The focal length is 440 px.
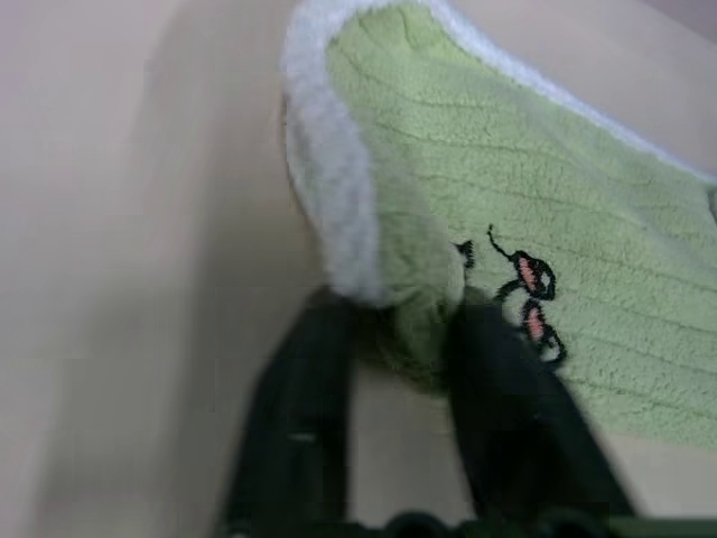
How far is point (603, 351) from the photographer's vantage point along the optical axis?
12.8 centimetres

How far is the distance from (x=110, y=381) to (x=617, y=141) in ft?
0.670

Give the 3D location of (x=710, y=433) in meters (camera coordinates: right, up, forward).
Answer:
(0.113, -0.052, 0.139)

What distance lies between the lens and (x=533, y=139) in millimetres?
144

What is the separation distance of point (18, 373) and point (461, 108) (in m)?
0.133

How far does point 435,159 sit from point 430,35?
0.167 feet

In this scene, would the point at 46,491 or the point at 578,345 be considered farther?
the point at 578,345

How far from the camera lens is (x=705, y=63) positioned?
0.879ft

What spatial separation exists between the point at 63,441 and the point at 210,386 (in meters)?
0.028

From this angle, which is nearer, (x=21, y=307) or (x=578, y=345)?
(x=21, y=307)

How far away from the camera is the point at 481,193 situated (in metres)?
0.130

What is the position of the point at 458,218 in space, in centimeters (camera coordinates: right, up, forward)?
(2.9, 1.5, 12.5)

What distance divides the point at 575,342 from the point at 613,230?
1.71 inches

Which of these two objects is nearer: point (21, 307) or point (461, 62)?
point (21, 307)

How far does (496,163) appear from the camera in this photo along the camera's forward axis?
13.6cm

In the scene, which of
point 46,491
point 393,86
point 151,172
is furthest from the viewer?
point 393,86

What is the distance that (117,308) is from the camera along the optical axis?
9.3 centimetres

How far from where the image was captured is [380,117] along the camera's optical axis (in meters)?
0.128

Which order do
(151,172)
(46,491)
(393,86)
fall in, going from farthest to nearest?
(393,86)
(151,172)
(46,491)

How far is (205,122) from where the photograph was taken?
11.7cm

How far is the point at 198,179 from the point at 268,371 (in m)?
0.052

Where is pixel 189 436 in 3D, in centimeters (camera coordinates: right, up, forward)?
(-3.4, -3.4, 9.0)

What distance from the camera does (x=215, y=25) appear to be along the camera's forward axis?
0.425ft
